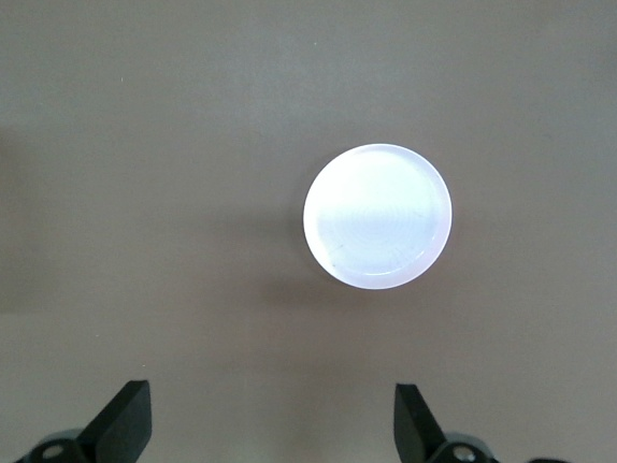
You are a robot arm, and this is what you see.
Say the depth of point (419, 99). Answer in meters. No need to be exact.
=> About 0.51m
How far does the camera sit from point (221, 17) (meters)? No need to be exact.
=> About 0.49m
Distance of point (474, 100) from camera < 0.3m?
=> No
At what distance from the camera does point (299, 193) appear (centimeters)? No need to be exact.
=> About 53cm
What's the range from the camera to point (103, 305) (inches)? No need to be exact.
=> About 22in
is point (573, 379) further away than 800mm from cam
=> No
